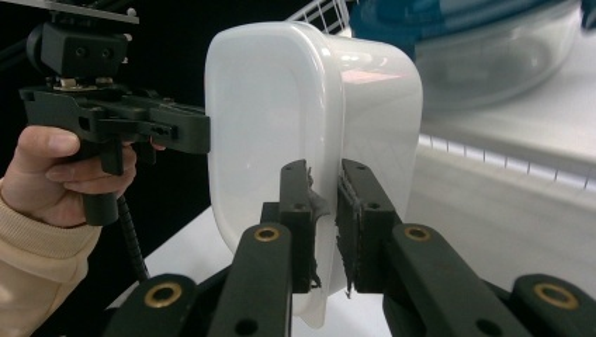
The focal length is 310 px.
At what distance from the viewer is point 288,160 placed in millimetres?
133

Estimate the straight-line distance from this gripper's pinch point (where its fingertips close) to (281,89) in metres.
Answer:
0.044

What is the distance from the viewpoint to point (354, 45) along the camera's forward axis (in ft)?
0.425

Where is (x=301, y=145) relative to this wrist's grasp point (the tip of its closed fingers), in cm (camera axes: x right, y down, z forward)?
(-0.7, -1.5, 0.6)

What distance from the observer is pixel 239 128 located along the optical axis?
0.168 meters

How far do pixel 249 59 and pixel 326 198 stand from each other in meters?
0.080

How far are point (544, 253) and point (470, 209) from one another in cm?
8.1

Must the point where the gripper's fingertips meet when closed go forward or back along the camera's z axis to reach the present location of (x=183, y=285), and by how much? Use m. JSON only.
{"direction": "back", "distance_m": 0.059}

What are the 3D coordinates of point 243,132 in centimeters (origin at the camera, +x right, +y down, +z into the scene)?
(-2.9, -1.9, 16.7)

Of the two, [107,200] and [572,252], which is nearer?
[107,200]

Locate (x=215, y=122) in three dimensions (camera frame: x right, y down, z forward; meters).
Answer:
(-0.050, -0.028, 0.187)

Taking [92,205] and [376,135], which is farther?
[92,205]

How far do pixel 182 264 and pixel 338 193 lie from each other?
0.478 meters

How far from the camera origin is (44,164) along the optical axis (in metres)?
0.215

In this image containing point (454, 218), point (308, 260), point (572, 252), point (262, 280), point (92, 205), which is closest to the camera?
point (262, 280)

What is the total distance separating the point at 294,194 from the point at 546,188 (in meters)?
0.383

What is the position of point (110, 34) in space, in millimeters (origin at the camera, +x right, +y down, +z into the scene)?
(-141, -101, 228)

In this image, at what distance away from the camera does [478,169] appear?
1.295 feet

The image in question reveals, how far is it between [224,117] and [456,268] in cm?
14.9

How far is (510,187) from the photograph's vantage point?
0.358 metres

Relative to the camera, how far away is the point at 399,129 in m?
0.146

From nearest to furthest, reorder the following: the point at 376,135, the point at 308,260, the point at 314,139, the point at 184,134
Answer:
the point at 308,260
the point at 314,139
the point at 376,135
the point at 184,134

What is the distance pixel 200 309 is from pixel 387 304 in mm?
44

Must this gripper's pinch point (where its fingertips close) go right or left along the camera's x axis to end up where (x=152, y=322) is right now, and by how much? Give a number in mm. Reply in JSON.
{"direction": "left", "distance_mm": 31}

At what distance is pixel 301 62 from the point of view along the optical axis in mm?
105

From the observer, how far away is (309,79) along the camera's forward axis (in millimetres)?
103

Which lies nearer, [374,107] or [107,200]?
[374,107]
